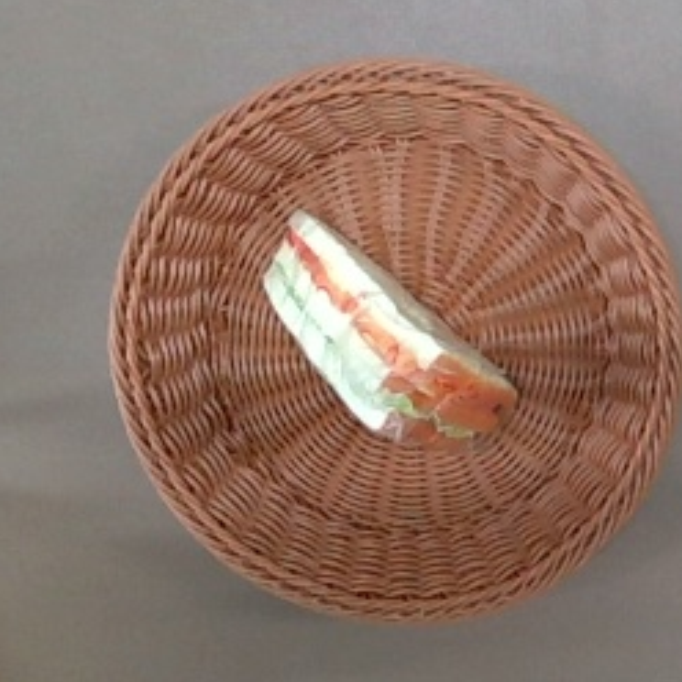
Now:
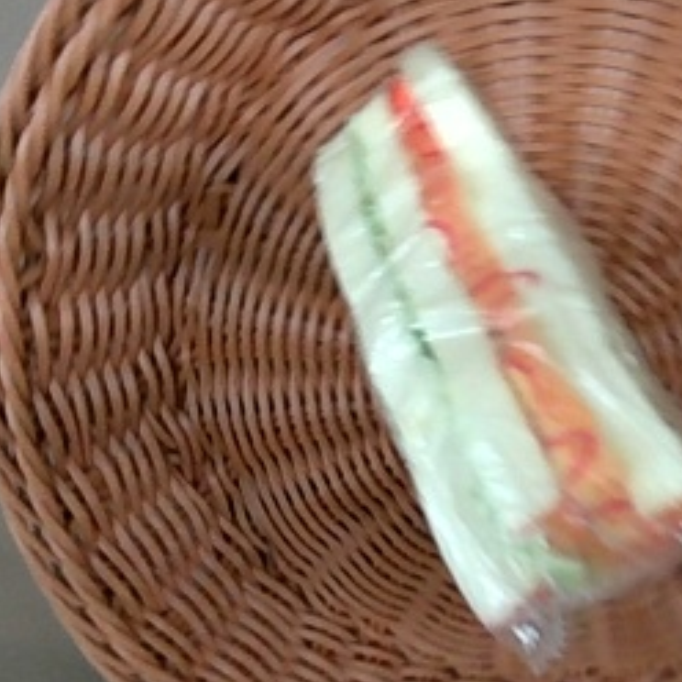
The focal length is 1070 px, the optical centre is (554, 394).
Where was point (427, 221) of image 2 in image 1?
[317, 287]
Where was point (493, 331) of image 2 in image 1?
[352, 321]
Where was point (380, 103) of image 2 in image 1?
[285, 243]
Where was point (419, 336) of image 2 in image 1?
[325, 336]
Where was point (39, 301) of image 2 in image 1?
[152, 385]
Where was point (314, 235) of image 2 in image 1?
[273, 317]
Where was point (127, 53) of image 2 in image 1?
[164, 256]
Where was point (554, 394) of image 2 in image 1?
[380, 335]
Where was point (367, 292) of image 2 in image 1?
[300, 328]
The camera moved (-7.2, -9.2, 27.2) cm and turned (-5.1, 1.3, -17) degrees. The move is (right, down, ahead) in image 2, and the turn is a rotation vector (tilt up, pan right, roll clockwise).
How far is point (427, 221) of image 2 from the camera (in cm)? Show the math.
Same point in image 1: (317, 287)
Lens distortion: small
Corrected for the turn = (317, 287) rotated by (5.1, -1.3, 17) degrees = (345, 120)
Shift in y = 120 - 221 = -101 px
Pixels from centre = 120 - 394 = -274 px
Depth = (focal length * move down - pixels from centre * move ahead) / shift = (1070 * (-9.2) - (-274) * 27.2) / (-101) = (-9844 - (-7452.8)) / (-101) = -2391.2 / (-101) = 23.7 cm
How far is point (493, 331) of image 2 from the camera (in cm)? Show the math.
Same point in image 1: (352, 321)
Lens distortion: small
Corrected for the turn = (352, 321) rotated by (5.1, -1.3, 17) degrees = (369, 165)
Shift in y = 165 - 331 = -166 px
Pixels from centre = 165 - 394 = -229 px
Depth = (focal length * move down - pixels from centre * move ahead) / shift = (1070 * (-9.2) - (-229) * 27.2) / (-166) = (-9844 - (-6228.8)) / (-166) = -3615.2 / (-166) = 21.8 cm
